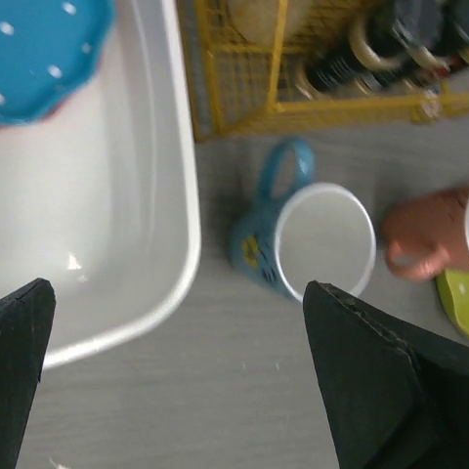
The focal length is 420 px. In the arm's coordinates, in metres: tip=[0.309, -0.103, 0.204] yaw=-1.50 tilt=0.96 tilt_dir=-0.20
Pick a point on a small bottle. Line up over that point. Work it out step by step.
Small bottle: pixel (393, 34)
Where the gripper would land: (102, 267)
Offset right in the image ≈ 0.158 m
Offset up in the image ≈ 0.148 m
Image right, in the arm's axes = (cos(yaw), sin(yaw)) = (cos(-1.50), sin(-1.50)) = (0.071, -0.997)
Image up, in the arm's axes = (-sin(yaw), cos(yaw)) = (0.997, 0.071)
Move = offset right × image right + offset up × image up = 0.158 × (0.071, -0.997) + 0.148 × (0.997, 0.071) = (0.159, -0.147) m
New position = tip + move = (0.309, -0.103) + (0.159, -0.147) = (0.468, -0.250) m
Distance to move = √(0.159² + (-0.147)²) = 0.217 m
Lined up to begin with (within 0.02 m)? 0.217 ≥ 0.02, so no
